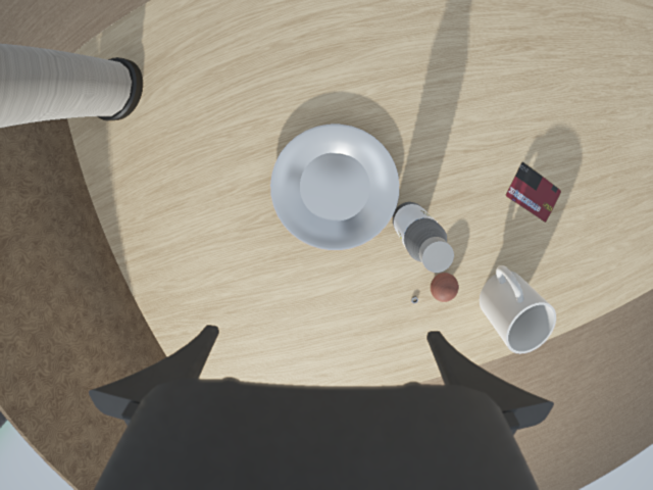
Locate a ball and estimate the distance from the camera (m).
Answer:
[444,287], 0.390 m

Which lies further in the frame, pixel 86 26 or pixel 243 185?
pixel 86 26

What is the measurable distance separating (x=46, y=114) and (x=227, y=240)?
0.277 meters

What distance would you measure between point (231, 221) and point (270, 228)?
54 mm

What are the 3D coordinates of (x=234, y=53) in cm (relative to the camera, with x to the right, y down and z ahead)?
(-11.3, -23.4, 33.6)

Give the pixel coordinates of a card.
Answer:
(533,192)

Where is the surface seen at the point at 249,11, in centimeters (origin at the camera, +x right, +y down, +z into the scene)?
(-9.5, -28.6, 31.6)

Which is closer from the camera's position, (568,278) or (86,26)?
(568,278)

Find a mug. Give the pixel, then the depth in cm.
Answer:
(511, 305), 35.3 cm

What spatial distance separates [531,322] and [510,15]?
42.3cm

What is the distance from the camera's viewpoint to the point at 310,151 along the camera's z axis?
0.367 metres

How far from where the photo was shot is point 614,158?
0.350 metres

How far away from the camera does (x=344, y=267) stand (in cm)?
42.6

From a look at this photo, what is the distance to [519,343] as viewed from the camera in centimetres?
37.1

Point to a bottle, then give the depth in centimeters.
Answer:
(422,237), 29.3 centimeters

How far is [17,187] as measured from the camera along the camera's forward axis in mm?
323

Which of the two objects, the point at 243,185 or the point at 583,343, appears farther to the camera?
the point at 583,343

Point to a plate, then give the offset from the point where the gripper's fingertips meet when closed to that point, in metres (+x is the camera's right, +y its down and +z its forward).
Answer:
(335,187), offset (0.012, -0.101, 0.278)

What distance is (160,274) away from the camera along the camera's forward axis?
0.441m

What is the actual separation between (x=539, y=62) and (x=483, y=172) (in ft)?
0.592

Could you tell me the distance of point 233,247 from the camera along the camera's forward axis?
422mm

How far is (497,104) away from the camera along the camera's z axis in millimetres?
343
